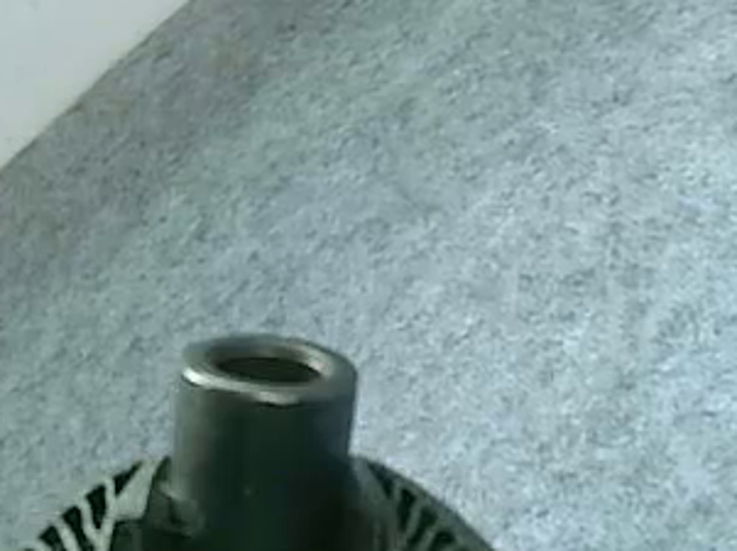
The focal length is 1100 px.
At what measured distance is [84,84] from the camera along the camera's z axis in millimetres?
460

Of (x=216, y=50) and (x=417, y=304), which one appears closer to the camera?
(x=417, y=304)

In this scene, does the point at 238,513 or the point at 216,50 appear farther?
the point at 216,50

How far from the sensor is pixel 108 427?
1.028 feet

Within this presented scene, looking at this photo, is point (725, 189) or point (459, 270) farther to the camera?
point (459, 270)

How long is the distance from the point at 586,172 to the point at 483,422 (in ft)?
0.249

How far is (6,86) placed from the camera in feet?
1.452

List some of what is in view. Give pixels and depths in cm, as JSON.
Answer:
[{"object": "sleeve", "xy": [260, 407], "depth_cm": 10.5}]

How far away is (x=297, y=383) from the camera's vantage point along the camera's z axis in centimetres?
11.4

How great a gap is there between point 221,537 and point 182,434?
0.036 ft

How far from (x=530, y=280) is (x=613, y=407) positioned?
0.046 meters

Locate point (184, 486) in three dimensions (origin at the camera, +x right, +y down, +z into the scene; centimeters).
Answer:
(-1.9, 2.1, 11.1)

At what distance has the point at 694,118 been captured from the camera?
0.280 metres

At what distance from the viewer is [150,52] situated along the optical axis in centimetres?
45.7

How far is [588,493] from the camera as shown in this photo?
22.6 centimetres

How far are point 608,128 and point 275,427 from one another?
0.207 meters

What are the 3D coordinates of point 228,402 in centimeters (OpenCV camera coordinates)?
(-1.3, 1.2, 10.5)

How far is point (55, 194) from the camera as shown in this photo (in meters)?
0.418
